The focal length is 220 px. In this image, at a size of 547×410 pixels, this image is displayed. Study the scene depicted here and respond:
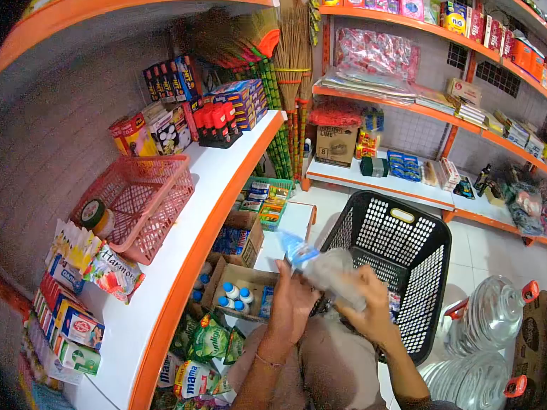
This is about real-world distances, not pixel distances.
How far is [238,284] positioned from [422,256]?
77.1 centimetres

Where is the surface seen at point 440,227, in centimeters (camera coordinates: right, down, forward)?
(62.6, 8.3, 63.6)

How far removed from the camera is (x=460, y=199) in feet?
3.014

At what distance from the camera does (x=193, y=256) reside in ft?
1.107

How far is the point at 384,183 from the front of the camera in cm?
102.6

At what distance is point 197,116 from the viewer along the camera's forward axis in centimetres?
53.6

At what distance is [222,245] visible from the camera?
834 millimetres

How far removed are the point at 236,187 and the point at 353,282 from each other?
300 mm

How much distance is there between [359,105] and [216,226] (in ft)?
3.693

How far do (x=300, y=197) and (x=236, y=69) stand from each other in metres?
0.787

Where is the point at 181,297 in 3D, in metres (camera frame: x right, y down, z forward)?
(-0.151, 0.149, 0.306)

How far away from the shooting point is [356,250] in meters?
0.972

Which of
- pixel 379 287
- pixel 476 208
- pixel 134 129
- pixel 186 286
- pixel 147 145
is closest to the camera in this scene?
pixel 379 287

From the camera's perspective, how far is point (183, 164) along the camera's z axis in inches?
14.43

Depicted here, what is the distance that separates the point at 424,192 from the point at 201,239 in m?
1.151

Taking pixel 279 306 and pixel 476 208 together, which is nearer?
pixel 279 306

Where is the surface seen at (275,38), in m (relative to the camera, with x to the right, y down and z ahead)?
(-0.008, -0.673, 0.686)

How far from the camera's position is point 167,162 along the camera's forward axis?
1.448 feet

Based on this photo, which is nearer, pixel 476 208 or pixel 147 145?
pixel 147 145

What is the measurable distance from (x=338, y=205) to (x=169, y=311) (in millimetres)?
999

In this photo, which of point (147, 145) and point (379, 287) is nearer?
point (379, 287)

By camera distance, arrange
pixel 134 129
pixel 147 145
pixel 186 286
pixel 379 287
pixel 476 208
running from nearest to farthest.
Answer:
pixel 379 287 → pixel 186 286 → pixel 134 129 → pixel 147 145 → pixel 476 208

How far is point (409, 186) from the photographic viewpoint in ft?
3.329
